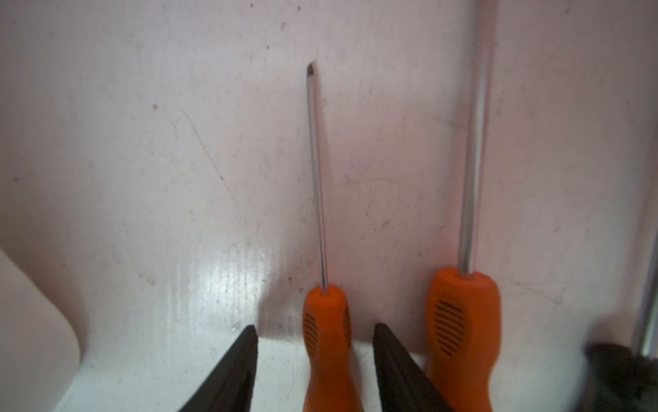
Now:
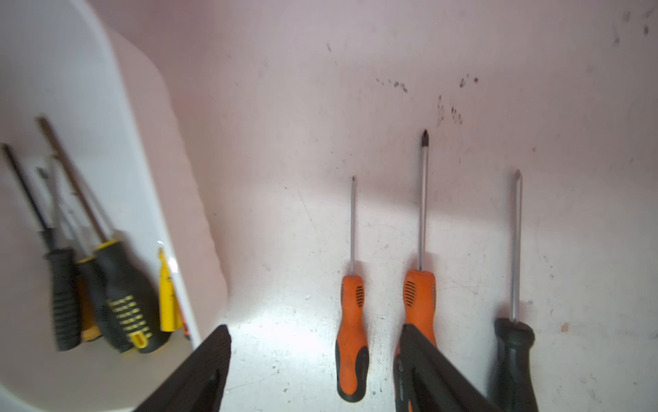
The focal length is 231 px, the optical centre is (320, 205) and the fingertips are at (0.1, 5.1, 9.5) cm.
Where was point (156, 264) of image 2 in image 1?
out of view
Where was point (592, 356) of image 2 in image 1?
out of view
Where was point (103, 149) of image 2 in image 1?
out of view
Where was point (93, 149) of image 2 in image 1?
out of view
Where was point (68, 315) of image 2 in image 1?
out of view
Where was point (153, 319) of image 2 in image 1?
out of view
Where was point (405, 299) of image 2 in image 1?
[433, 334]
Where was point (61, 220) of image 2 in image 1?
out of view
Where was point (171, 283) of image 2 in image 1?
out of view
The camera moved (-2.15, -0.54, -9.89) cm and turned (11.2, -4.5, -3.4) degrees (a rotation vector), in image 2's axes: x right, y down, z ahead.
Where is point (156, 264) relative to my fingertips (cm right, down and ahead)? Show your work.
Same point in image 1: out of view, so can't triangulate
Estimated depth ≈ 20.6 cm
Right of the camera ≈ -14.7 cm
Down from the camera ≈ 4.9 cm
From the fingertips = (right, down, depth) - fingertips = (-14.7, 4.9, 20.6) - (0.1, 5.1, 9.5) = (-14.8, -0.2, 11.1) cm
Would the fingertips close on that exact spot? no
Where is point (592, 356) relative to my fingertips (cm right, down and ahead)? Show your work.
Same point in image 1: out of view, so can't triangulate
Estimated depth ≈ 15.9 cm
Right of the camera ≈ 18.8 cm
Down from the camera ≈ 9.7 cm
From the fingertips = (right, down, depth) - fingertips = (18.8, 9.7, 15.9) - (0.1, 5.1, 9.5) = (18.7, 4.6, 6.4) cm
Would the fingertips close on that exact spot? no
